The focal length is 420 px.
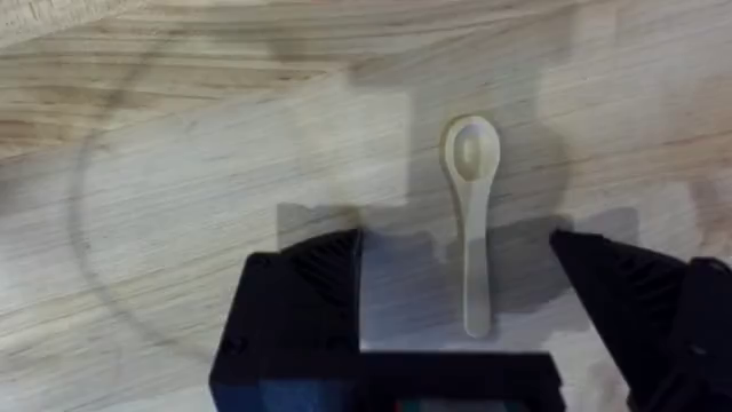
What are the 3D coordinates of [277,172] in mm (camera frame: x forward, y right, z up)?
(200, -41, 18)

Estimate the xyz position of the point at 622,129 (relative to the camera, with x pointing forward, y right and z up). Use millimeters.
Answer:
(199, 124, 38)

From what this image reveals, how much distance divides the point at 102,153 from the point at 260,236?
0.272 ft

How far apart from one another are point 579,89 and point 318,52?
4.80 inches

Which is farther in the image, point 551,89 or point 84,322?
point 84,322

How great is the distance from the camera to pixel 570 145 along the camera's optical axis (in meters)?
0.200

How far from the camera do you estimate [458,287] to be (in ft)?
0.706

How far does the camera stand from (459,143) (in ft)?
0.647

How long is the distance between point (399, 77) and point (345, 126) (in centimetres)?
3.3

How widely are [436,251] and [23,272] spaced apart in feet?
0.683

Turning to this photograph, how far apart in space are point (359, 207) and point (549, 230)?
9.6 cm

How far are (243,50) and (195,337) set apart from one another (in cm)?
14.6

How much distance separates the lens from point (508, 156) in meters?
0.201

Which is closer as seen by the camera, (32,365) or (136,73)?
(136,73)

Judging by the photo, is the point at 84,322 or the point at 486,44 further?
the point at 84,322

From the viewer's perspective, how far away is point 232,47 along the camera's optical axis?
0.615 feet

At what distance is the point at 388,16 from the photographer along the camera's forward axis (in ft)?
0.609

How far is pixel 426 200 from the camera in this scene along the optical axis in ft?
0.671

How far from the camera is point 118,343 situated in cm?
21.9

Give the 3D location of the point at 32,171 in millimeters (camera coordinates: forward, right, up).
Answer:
(198, -157, 19)

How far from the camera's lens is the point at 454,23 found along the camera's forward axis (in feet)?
0.612
